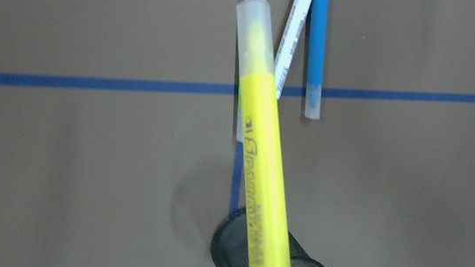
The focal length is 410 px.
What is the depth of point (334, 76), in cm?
42.5
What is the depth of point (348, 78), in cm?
43.0
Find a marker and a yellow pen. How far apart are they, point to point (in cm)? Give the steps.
Marker: at (319, 9), depth ≈ 38.9 cm
Yellow pen: at (266, 215), depth ≈ 18.0 cm
Gap in the image plane ≈ 14.4 cm
Depth gap = 38.9 - 18.0 = 20.9 cm
Total distance = sqrt(gap in the image plane^2 + depth gap^2) = sqrt(14.4^2 + 20.9^2) = 25.4 cm
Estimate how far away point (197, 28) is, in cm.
36.7
